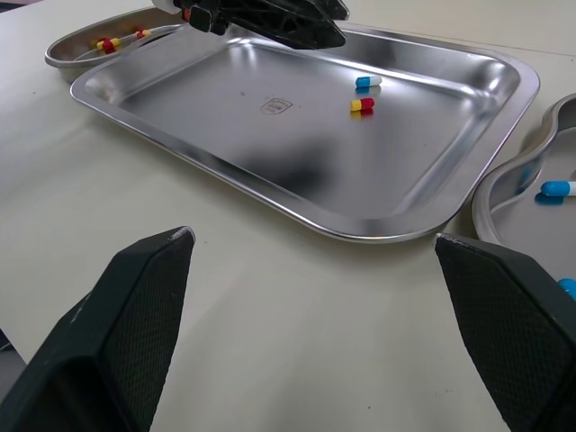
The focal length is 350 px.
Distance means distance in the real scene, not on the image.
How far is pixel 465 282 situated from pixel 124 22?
0.482 metres

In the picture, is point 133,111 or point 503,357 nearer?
point 503,357

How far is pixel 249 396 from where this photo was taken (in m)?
0.128

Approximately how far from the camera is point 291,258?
0.169m

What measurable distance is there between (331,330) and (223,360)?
44 millimetres

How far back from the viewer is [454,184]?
159 mm

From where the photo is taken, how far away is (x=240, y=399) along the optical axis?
0.127 meters

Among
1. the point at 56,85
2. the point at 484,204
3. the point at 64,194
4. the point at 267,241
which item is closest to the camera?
the point at 484,204

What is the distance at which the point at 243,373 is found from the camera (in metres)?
0.134

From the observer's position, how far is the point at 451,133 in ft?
0.734

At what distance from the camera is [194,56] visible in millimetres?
345

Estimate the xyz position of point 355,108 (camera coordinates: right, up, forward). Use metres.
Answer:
(0.047, 0.078, 0.252)

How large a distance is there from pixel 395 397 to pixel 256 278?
7.5 cm

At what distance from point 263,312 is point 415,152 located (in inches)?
5.31

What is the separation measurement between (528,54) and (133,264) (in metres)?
0.338

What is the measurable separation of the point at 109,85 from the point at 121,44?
153 mm

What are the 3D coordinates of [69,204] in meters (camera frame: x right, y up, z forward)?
(-0.136, 0.008, 0.216)

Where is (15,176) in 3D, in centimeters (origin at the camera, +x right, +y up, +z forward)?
(-19.1, 2.9, 24.3)

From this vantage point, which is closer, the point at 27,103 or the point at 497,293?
the point at 497,293

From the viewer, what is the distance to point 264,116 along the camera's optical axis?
0.262 meters

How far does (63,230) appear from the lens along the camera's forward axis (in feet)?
0.657

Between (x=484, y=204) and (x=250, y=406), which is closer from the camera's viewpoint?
(x=250, y=406)

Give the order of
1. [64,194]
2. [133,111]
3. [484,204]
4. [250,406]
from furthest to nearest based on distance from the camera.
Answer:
[133,111]
[64,194]
[484,204]
[250,406]
